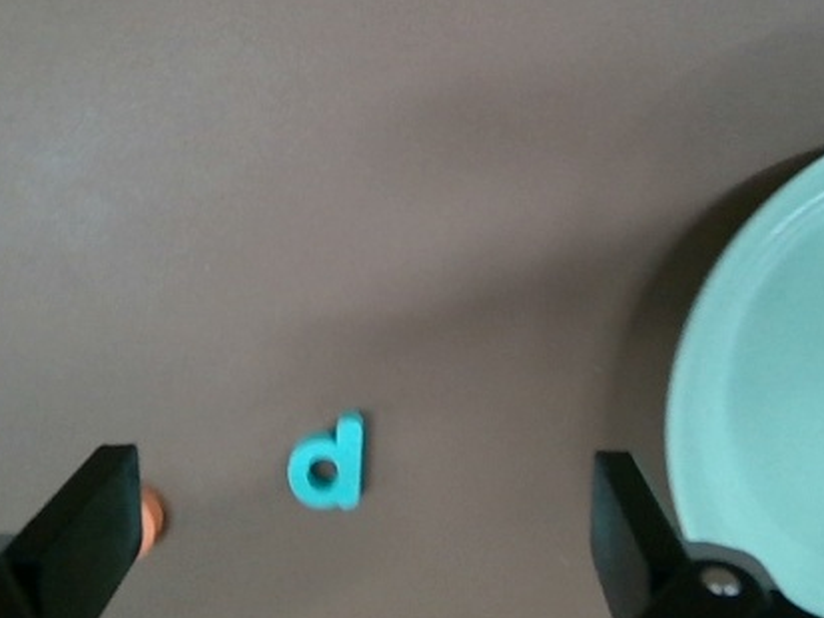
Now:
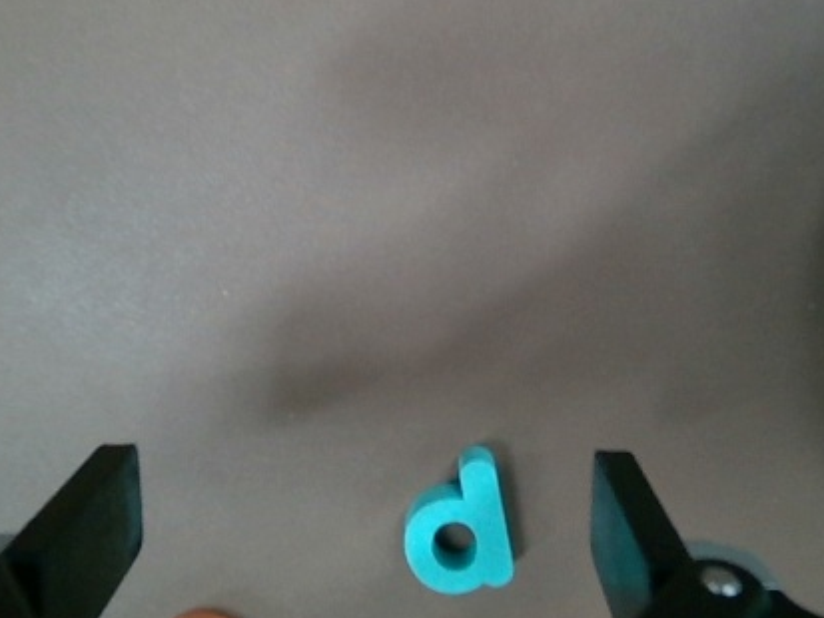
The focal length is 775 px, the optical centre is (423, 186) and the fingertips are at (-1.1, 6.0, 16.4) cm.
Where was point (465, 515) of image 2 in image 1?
[334, 455]
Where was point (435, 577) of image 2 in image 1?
[305, 493]
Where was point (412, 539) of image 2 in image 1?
[294, 463]
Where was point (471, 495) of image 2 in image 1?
[342, 442]
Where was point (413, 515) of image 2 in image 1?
[297, 448]
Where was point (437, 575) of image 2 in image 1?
[306, 491]
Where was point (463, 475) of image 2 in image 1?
[339, 428]
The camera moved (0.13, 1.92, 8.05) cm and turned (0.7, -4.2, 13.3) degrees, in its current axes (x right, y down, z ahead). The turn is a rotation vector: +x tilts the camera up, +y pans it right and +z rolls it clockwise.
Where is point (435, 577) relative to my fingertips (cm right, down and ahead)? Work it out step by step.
Match in image 1: (305, 493)
Lens distortion: small
Without the rotation = (305, 493) rotated by (-0.7, 4.2, -13.3) degrees = (436, 515)
Shift in y = 515 − 577 = -62 px
Pixels from centre = 515 − 186 = 329 px
Depth = (focal length × move down − pixels from centre × move ahead) / shift = (775 × 1.92 − 329 × 8.05) / (-62) = (1488 − 2648.45) / (-62) = -1160.45 / (-62) = 18.7 cm
Right of the camera = (x − centre x) × depth / focal length = (435 − 423) × 18.7 / 775 = 0.3 cm
Down from the camera = (y − centre y) × depth / focal length = (577 − 186) × 18.7 / 775 = 9.4 cm
From the fingertips = (right, down, depth) − fingertips = (0.3, 9.4, 18.7) − (-1.1, 6.0, 16.4) = (1.4, 3.4, 2.3) cm
Would closing now pinch that exact spot? no
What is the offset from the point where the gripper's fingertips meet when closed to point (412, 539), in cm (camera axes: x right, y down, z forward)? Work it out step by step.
Match in image 1: (294, 463)
Lens distortion: small
Without the rotation = (294, 463) rotated by (-0.7, 4.2, -13.3) degrees = (419, 488)
Shift in y = 488 − 539 = -51 px
Pixels from centre = 488 − 186 = 302 px
Depth = (focal length × move down − pixels from centre × move ahead) / shift = (775 × 1.92 − 302 × 8.05) / (-51) = (1488 − 2431.1) / (-51) = -943.1 / (-51) = 18.5 cm
Right of the camera = (x − centre x) × depth / focal length = (412 − 423) × 18.5 / 775 = -0.3 cm
Down from the camera = (y − centre y) × depth / focal length = (539 − 186) × 18.5 / 775 = 8.4 cm
From the fingertips = (right, down, depth) − fingertips = (-0.3, 8.4, 18.5) − (-1.1, 6.0, 16.4) = (0.8, 2.4, 2.1) cm
Would closing now pinch that exact spot? no
